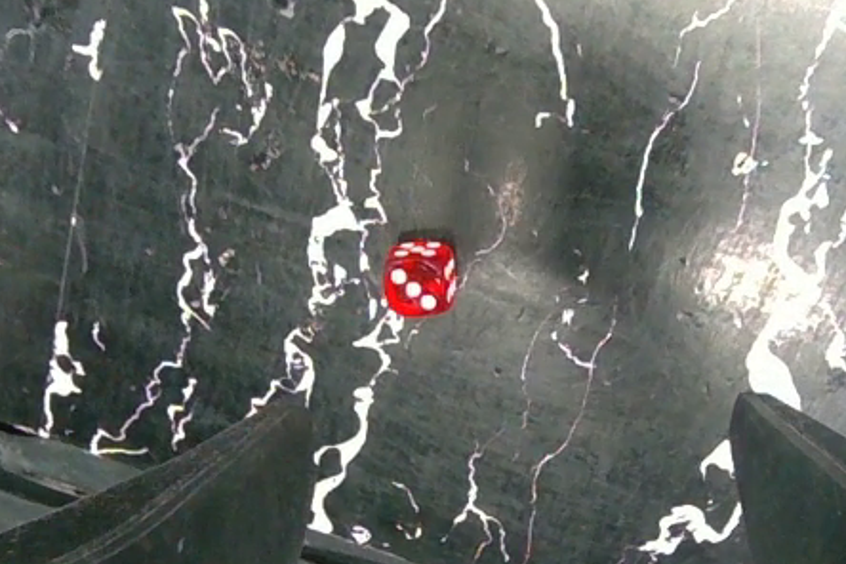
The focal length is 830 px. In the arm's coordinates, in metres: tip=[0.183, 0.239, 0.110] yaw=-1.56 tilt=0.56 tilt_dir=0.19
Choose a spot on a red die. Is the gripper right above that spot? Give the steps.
Red die: pixel (418, 271)
Where the gripper would land: (540, 259)
Gap right in the image: about -0.033 m
Gap up in the image: about -0.001 m
Image right, in the arm's axes = (cos(yaw), sin(yaw)) = (cos(-1.56), sin(-1.56)) = (0.011, -1.000)
Image up, in the arm's axes = (-sin(yaw), cos(yaw)) = (1.000, 0.011)
Move = gap right * image right + gap up * image up = -0.033 * (0.011, -1.000) + (-0.001) * (1.000, 0.011) = (-0.001, 0.033) m
Goal = tip + move = (0.183, 0.239) + (-0.001, 0.033) = (0.182, 0.272) m
Length of the move = sqrt((-0.001)^2 + 0.033^2) = 0.033 m
Lined up (within 0.02 m)? 0.033 >= 0.02, so no
